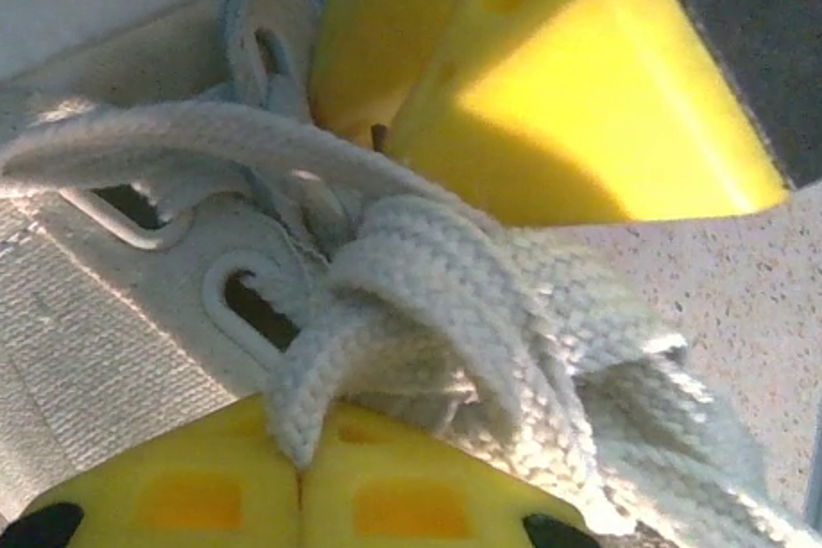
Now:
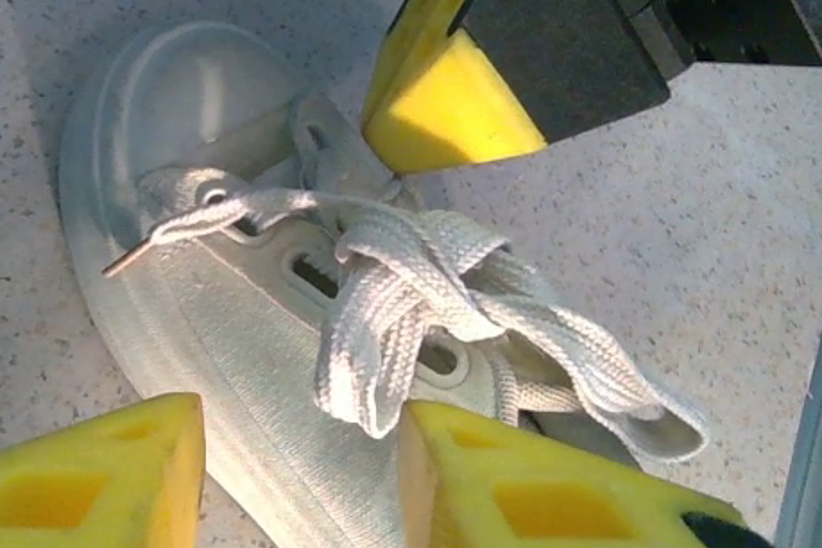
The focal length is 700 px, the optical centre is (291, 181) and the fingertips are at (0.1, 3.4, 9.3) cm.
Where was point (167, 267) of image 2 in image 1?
out of view
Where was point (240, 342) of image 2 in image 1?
[119, 426]
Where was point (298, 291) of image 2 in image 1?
[229, 339]
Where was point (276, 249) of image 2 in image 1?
[194, 258]
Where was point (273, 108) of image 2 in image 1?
out of view
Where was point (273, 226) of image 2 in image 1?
[188, 212]
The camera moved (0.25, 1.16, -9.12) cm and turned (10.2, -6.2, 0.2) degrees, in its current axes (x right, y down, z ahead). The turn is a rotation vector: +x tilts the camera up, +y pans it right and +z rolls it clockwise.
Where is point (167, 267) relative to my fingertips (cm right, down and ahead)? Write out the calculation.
In image 1: out of view, so can't triangulate
Estimated depth ≈ 19.1 cm
Right of the camera = (x - centre x) * depth / focal length = (167 - 291) * 19.1 / 700 = -3.4 cm
Down from the camera = (y - centre y) * depth / focal length = (267 - 181) * 19.1 / 700 = 2.3 cm
Offset = (right, down, depth) - fingertips = (-3.4, 2.3, 19.1) - (0.1, 3.4, 9.3) = (-3.5, -1.1, 9.8) cm
Between the fingers? no
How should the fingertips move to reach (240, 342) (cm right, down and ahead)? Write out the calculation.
In image 1: (119, 426)
Lens distortion: small
With the camera's turn undone = (119, 426) rotated by (-10.2, 6.2, -0.2) degrees = (188, 570)
Disparity in y = 570 - 342 = 228 px
Pixels from centre = 570 - 181 = 389 px
Depth = (focal length * move down - pixels from centre * move ahead) / disparity = (700 * 1.16 - 389 * (-9.12)) / 228 = (812 - (-3547.68)) / 228 = 4359.68 / 228 = 19.1 cm
Right of the camera = (x - centre x) * depth / focal length = (240 - 291) * 19.1 / 700 = -1.4 cm
Down from the camera = (y - centre y) * depth / focal length = (342 - 181) * 19.1 / 700 = 4.4 cm
Offset = (right, down, depth) - fingertips = (-1.4, 4.4, 19.1) - (0.1, 3.4, 9.3) = (-1.5, 1.0, 9.8) cm
Between the fingers? no
